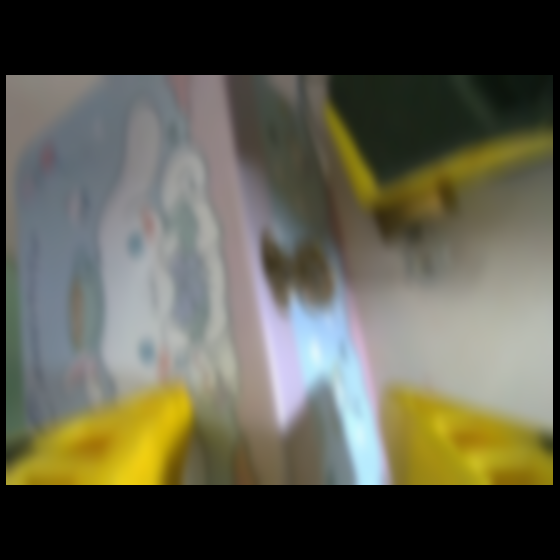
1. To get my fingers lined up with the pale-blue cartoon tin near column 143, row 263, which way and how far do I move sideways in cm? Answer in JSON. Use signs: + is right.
{"right_cm": -4.3}
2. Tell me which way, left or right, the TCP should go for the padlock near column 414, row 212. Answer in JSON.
{"result": "right"}
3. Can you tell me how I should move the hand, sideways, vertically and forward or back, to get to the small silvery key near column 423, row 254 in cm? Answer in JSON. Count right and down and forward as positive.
{"right_cm": 5.4, "down_cm": -2.4, "forward_cm": 5.3}
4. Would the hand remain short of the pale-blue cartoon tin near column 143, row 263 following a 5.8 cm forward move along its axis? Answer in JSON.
{"result": false}
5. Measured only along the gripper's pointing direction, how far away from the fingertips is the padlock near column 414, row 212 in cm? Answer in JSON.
{"result_cm": 3.4}
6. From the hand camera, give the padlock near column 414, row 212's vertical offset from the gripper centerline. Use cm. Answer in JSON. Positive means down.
{"down_cm": -4.6}
